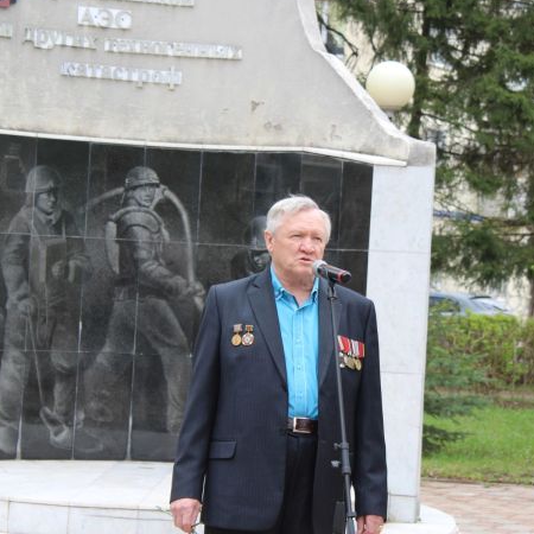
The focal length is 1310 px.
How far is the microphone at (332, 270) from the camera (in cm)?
421.9
